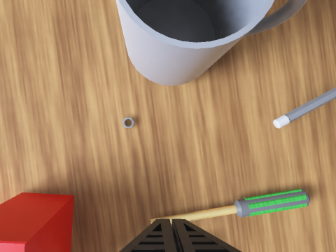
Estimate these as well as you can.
measured depth of the mug located at (x=191, y=26) (mm) = 238
estimated depth of the pencil located at (x=323, y=99) (mm) = 245
lens-to-screwdriver located at (x=252, y=206) distance (mm) = 230
sensor-to-pixel (x=282, y=159) distance (mm) = 250
depth at the nut located at (x=124, y=122) (mm) = 231
pixel (x=262, y=186) distance from lens (mm) = 248
measured depth of pixel (x=67, y=126) (mm) = 231
3D distance between the mug located at (x=191, y=26) and the screwdriver located at (x=252, y=206) (mm) = 169
